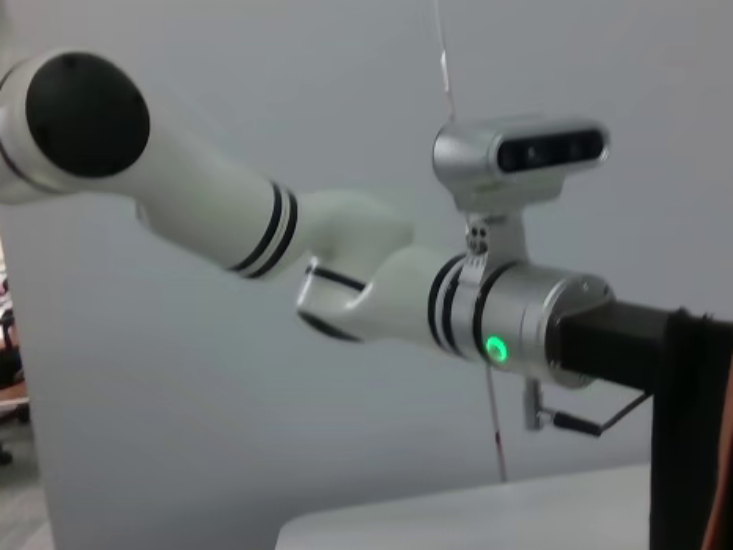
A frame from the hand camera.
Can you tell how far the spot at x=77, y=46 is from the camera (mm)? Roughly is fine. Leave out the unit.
778
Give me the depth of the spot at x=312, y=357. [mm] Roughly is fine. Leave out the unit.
808
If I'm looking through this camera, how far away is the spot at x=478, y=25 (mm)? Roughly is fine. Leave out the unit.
770
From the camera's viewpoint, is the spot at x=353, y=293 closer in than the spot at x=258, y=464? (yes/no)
Yes
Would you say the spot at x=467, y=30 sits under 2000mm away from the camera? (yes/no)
Yes
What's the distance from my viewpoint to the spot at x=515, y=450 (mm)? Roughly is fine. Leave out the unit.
813
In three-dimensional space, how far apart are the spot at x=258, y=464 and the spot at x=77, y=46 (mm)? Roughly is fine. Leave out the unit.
379
